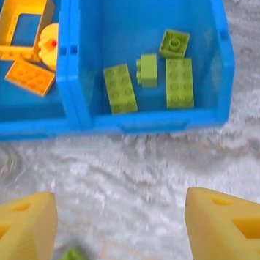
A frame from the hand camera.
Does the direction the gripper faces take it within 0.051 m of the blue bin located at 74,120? no
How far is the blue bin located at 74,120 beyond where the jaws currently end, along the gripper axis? 0.190 m
